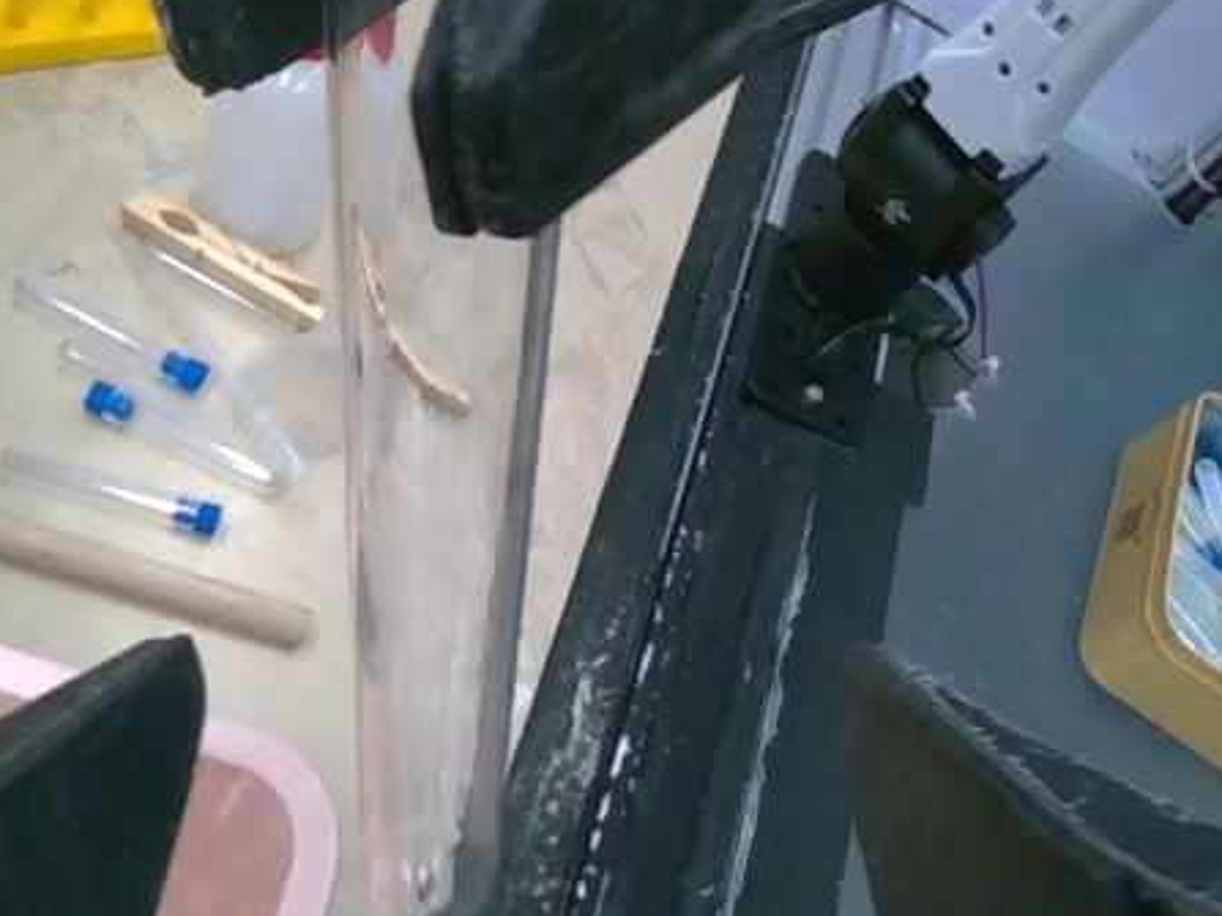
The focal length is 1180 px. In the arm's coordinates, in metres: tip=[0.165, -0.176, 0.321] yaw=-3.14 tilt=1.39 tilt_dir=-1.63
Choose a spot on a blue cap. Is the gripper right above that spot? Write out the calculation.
Blue cap: at (187, 370)
Where the gripper would land: (306, 909)
Gap right in the image ≈ -0.058 m
Gap up in the image ≈ 0.232 m
Image right, in the arm's axes = (cos(yaw), sin(yaw)) = (cos(-3.14), sin(-3.14)) = (-1.000, -0.002)
Image up, in the arm's axes = (-sin(yaw), cos(yaw)) = (0.002, -1.000)
Move = gap right × image right + gap up × image up = -0.058 × (-1.000, -0.002) + 0.232 × (0.002, -1.000) = (0.058, -0.232) m
Goal = tip + move = (0.165, -0.176) + (0.058, -0.232) = (0.223, -0.408) m
Length of the move = √(0.058² + (-0.232)²) = 0.239 m
Lined up (within 0.02 m)? 0.239 ≥ 0.02, so no
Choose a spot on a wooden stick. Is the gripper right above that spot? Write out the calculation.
Wooden stick: at (42, 548)
Where the gripper would land: (306, 909)
Gap right in the image ≈ -0.094 m
Gap up in the image ≈ 0.143 m
Image right, in the arm's axes = (cos(yaw), sin(yaw)) = (cos(-3.14), sin(-3.14)) = (-1.000, -0.002)
Image up, in the arm's axes = (-sin(yaw), cos(yaw)) = (0.002, -1.000)
Move = gap right × image right + gap up × image up = -0.094 × (-1.000, -0.002) + 0.143 × (0.002, -1.000) = (0.094, -0.143) m
Goal = tip + move = (0.165, -0.176) + (0.094, -0.143) = (0.259, -0.319) m
Length of the move = √(0.094² + (-0.143)²) = 0.171 m
Lined up (within 0.02 m)? 0.171 ≥ 0.02, so no
